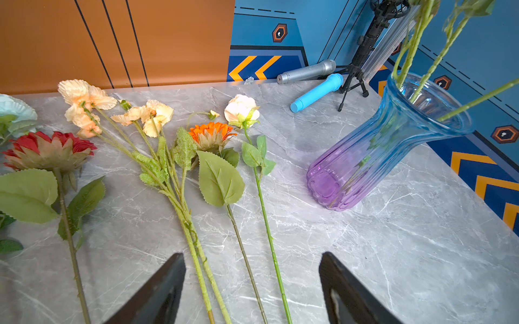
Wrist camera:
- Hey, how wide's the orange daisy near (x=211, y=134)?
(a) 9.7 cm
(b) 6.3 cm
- b
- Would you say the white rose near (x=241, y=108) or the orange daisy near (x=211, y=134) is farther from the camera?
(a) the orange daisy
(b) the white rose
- b
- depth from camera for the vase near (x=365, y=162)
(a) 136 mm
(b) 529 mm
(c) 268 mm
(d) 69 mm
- c
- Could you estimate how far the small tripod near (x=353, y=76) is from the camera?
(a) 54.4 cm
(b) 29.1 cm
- a
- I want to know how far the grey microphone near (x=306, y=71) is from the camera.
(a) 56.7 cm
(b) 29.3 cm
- a
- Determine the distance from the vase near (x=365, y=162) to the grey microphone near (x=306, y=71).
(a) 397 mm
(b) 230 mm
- a
